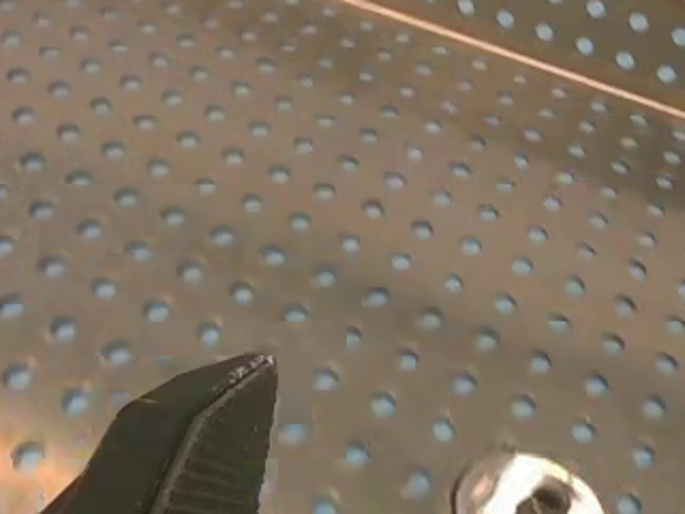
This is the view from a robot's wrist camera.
how far the spot at 215,103 from the spot at 108,18
[mm]
Answer: 66 mm
how far the spot at 215,294 from the spot at 270,142
[mm]
Answer: 69 mm
how far the spot at 90,82 from the spot at 491,508
[mm]
Answer: 211 mm
What's the distance from my viewpoint to the spot at 463,497 (mm)?
Answer: 164 mm
